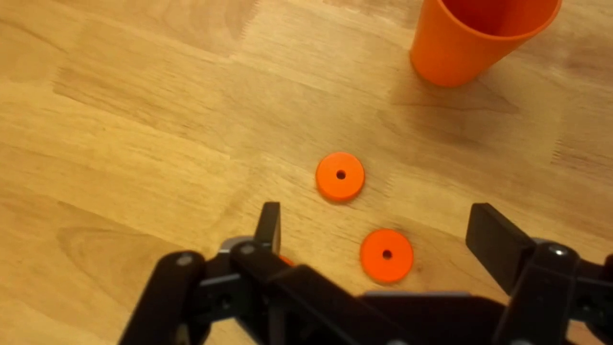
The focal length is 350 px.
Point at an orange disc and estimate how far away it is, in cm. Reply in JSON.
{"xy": [339, 174], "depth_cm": 26.3}
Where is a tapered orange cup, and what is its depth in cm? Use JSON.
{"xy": [454, 37], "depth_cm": 21.4}
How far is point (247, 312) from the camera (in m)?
0.116
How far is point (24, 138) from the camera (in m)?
0.276
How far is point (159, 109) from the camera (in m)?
0.281
